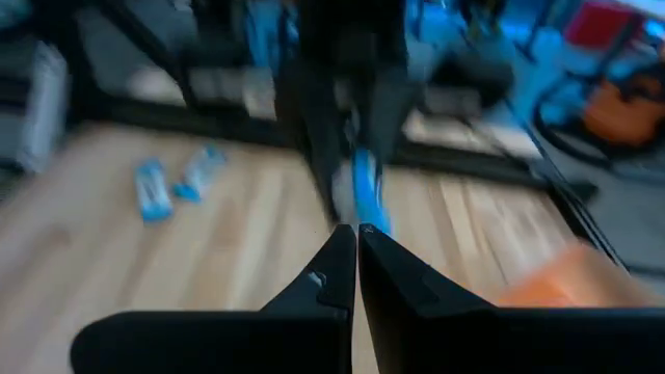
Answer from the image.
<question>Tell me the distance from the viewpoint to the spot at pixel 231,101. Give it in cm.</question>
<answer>20.2</answer>
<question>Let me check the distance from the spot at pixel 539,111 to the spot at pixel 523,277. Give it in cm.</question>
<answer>289.3</answer>
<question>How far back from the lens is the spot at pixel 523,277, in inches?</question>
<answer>15.9</answer>
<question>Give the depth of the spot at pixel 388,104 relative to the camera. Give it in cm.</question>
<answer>17.0</answer>
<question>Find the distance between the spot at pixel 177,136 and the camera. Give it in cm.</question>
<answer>51.2</answer>
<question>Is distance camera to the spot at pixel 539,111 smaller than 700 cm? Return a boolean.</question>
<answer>true</answer>
